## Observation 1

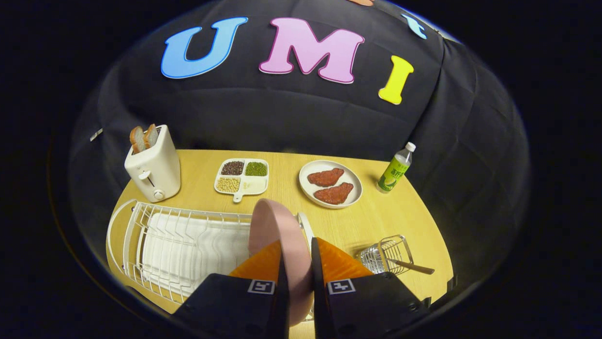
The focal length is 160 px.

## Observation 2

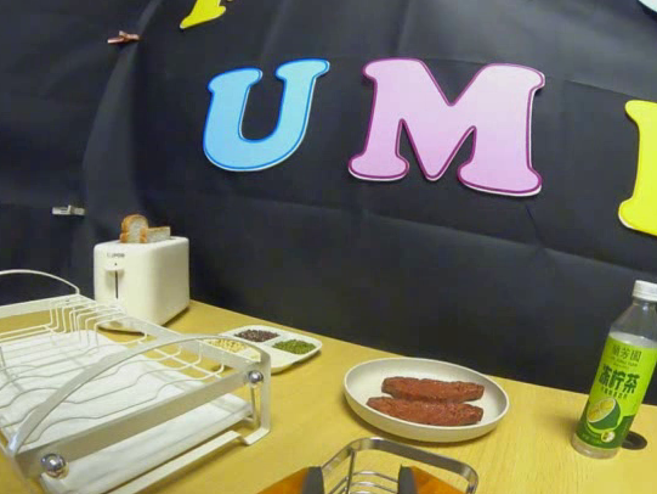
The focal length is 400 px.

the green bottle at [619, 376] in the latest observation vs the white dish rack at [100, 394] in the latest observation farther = white dish rack
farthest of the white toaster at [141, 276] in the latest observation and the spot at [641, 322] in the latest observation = white toaster at [141, 276] in the latest observation
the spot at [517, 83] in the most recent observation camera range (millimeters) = 610
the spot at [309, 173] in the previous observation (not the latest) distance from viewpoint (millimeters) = 496
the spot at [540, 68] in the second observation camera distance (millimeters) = 594
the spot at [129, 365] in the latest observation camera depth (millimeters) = 449
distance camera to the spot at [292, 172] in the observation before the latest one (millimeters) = 505
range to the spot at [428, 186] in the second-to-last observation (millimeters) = 710
